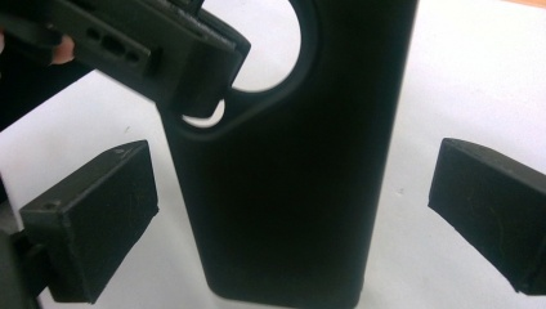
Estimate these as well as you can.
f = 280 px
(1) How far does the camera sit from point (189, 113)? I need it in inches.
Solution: approx. 3.2 in
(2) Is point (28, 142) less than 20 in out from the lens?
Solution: yep
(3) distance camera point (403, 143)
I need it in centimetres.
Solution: approx. 22.3 cm
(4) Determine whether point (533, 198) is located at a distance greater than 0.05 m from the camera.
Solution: yep
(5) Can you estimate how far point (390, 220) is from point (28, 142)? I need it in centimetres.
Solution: approx. 40.0 cm
